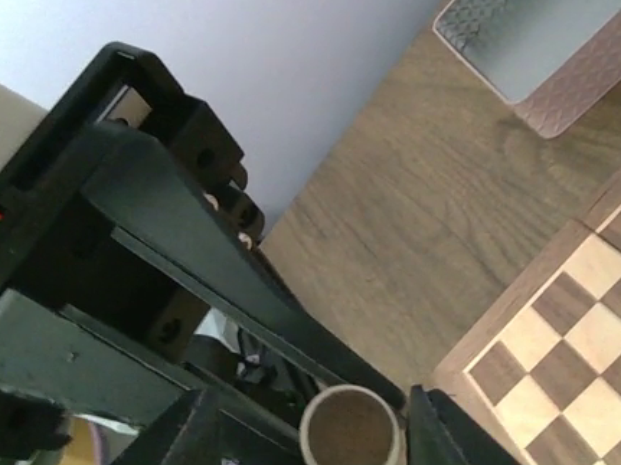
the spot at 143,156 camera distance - 0.12 metres
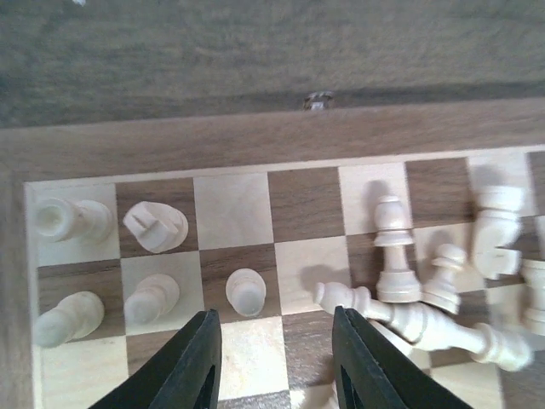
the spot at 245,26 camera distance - 0.17 metres
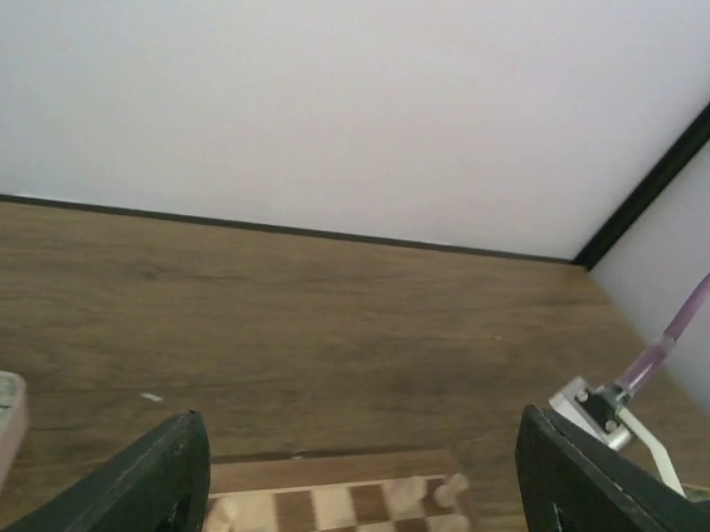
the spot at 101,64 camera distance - 0.48 metres
